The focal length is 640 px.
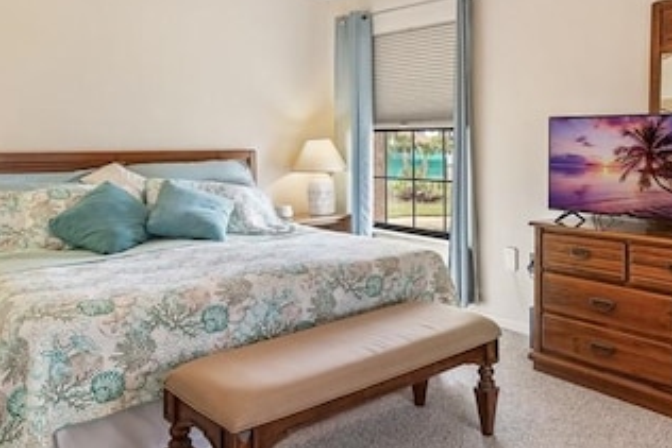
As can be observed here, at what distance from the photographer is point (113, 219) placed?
3530 mm

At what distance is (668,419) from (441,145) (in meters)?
2.46

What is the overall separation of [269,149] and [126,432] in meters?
3.05

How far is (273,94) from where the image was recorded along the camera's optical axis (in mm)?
5250

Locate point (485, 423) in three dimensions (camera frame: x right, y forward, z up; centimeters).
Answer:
(66, 286, -85)

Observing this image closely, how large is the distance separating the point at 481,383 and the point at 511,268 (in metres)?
1.53

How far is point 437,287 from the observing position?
10.8 feet

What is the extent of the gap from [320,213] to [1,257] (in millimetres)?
2408

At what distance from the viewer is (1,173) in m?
4.11

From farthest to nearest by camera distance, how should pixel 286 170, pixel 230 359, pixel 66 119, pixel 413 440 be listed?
pixel 286 170
pixel 66 119
pixel 413 440
pixel 230 359

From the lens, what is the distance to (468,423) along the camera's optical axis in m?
2.99

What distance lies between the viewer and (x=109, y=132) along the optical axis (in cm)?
453

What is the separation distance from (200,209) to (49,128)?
1316mm

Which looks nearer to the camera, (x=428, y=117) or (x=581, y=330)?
(x=581, y=330)

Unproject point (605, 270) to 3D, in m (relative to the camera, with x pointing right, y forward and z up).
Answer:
(1.36, 3.18, -0.23)

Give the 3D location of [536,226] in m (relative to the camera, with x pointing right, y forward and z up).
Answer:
(1.11, 3.48, -0.01)

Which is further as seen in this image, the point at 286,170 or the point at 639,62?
the point at 286,170

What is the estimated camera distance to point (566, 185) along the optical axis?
3465 millimetres

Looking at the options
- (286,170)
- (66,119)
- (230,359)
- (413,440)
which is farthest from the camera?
(286,170)

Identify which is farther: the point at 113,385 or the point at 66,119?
the point at 66,119

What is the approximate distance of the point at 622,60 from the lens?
3.44 metres

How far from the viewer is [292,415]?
7.20 ft

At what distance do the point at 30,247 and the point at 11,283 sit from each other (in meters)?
0.82
